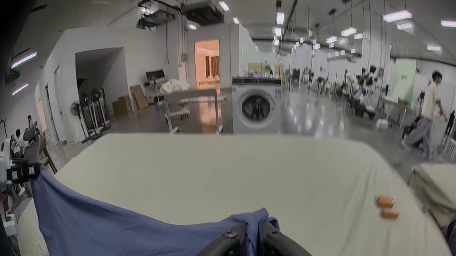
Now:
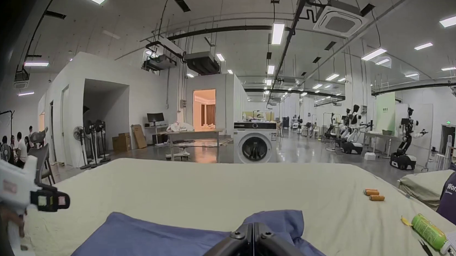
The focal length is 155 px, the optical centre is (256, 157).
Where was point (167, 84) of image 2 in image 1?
[165, 39]
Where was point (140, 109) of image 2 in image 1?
[138, 69]
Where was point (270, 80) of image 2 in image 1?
[280, 29]
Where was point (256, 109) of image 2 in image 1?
[265, 60]
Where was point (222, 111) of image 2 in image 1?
[226, 63]
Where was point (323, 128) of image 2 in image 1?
[335, 85]
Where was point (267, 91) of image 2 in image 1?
[276, 41]
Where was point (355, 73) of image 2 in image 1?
[374, 31]
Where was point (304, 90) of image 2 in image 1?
[317, 42]
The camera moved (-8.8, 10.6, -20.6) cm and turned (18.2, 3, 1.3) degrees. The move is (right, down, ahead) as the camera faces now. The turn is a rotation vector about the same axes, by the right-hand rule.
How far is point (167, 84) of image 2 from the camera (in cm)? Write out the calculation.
Same point in image 1: (165, 39)
Lens distortion: too large to triangulate
Estimated depth ≈ 572.5 cm
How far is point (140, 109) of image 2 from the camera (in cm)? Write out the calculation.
Same point in image 1: (138, 69)
Lens distortion: too large to triangulate
Estimated depth ≈ 463.0 cm
